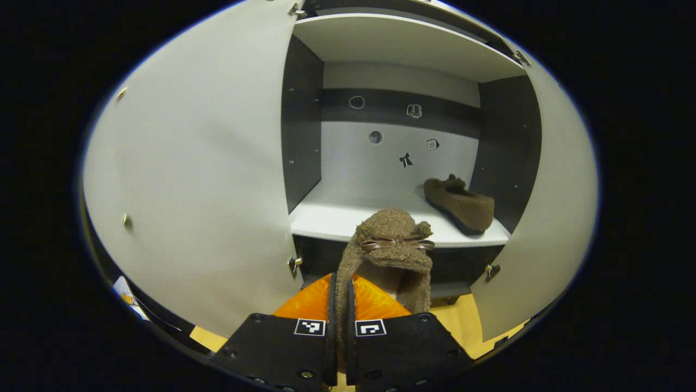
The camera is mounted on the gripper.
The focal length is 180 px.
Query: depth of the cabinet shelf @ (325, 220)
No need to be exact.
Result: 35 centimeters.
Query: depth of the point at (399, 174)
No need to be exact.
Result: 52 centimeters.
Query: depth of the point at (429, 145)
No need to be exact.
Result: 46 centimeters.
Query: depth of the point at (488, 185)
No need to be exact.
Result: 38 centimeters.
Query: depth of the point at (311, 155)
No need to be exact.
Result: 45 centimeters.
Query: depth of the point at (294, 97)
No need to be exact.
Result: 28 centimeters.
